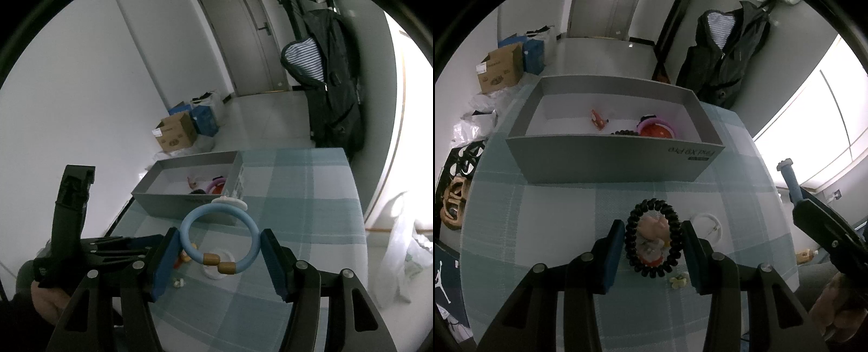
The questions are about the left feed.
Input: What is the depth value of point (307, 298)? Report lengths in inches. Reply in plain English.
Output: From the viewpoint of this photo, point (307, 298) is 1.9 in away.
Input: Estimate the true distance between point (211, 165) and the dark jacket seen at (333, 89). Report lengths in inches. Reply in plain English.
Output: The vector from point (211, 165) to the dark jacket seen at (333, 89) has a length of 14.3 in.
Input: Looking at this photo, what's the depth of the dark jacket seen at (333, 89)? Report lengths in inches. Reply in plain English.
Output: The estimated depth of the dark jacket seen at (333, 89) from the camera is 11.5 in.
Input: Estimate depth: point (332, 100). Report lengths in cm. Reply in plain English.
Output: The distance from the camera to point (332, 100) is 31.5 cm.
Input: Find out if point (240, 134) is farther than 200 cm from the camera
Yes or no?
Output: no
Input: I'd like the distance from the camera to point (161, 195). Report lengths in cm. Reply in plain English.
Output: The camera sees point (161, 195) at a depth of 23.2 cm.
